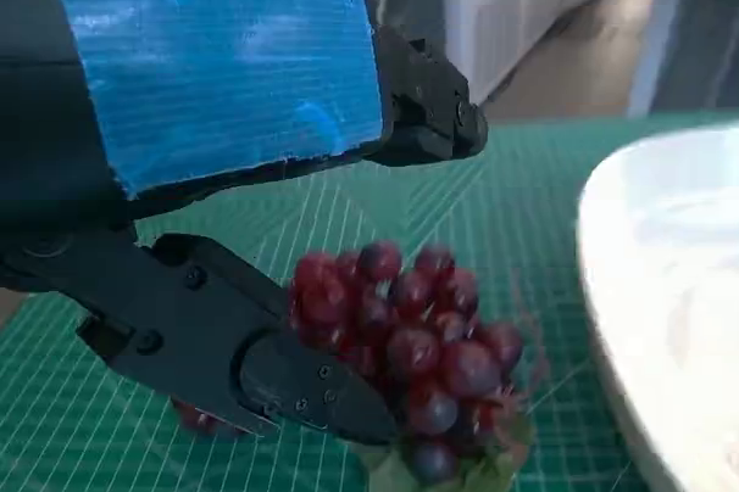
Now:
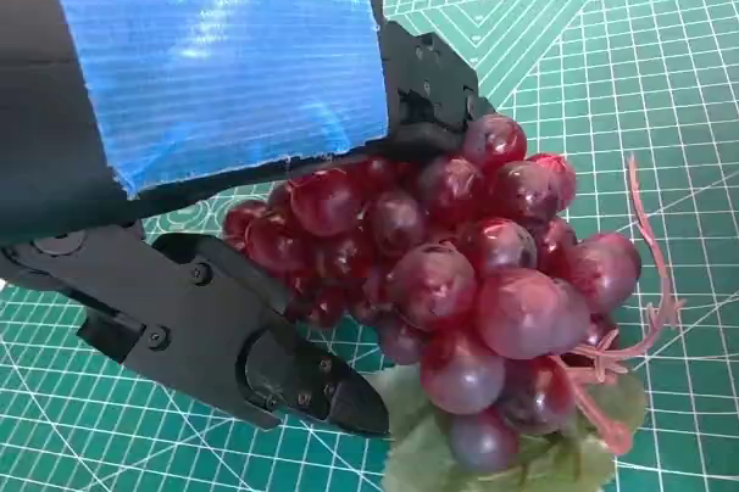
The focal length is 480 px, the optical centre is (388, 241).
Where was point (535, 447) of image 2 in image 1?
[468, 464]
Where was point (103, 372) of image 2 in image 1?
[95, 433]
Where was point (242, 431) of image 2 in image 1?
[236, 475]
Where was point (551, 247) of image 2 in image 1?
[471, 331]
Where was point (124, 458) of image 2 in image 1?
out of view
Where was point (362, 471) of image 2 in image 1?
out of view
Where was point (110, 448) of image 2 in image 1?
out of view
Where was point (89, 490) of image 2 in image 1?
out of view
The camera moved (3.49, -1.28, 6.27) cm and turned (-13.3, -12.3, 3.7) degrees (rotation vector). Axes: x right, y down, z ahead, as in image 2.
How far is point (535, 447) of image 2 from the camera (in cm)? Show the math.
In image 1: (468, 464)
Lens distortion: small
With the camera's turn undone = (468, 464) rotated by (13.3, 12.3, -3.7) degrees = (580, 340)
Parallax in y = 340 - 447 = -107 px
Pixels from centre = 340 - 241 = 99 px
Depth = (focal length * move down - pixels from centre * move ahead) / parallax = (480 * (-1.28) - 99 * 6.27) / (-107) = (-614.4 - 620.73) / (-107) = -1235.13 / (-107) = 11.5 cm
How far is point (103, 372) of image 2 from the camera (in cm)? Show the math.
In image 1: (95, 433)
Lens distortion: small
With the camera's turn undone = (95, 433) rotated by (13.3, 12.3, -3.7) degrees = (242, 314)
Parallax in x = 242 - 103 = 139 px
Pixels from centre = 242 - 388 = -146 px
Depth = (focal length * move right - pixels from centre * move ahead) / parallax = (480 * 3.49 - (-146) * 6.27) / 139 = (1675.2 - (-915.42)) / 139 = 2590.62 / 139 = 18.6 cm
